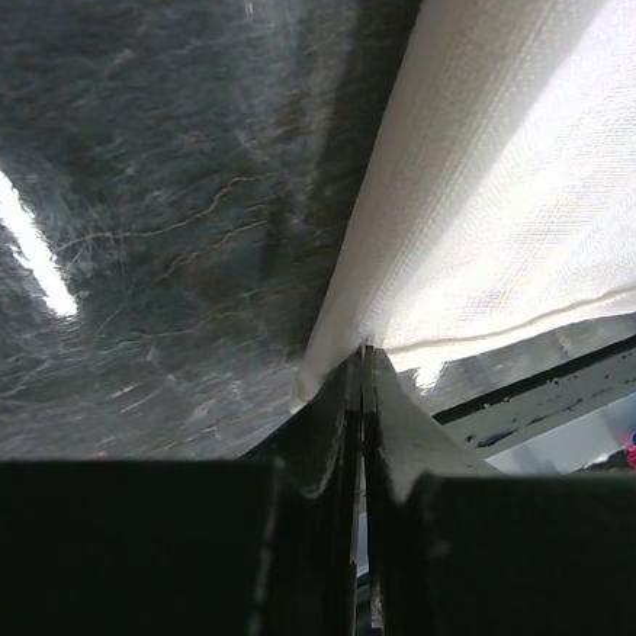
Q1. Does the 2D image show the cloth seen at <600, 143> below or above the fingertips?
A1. above

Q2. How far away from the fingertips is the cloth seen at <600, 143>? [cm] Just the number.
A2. 7.7

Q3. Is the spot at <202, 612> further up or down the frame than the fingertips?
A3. down

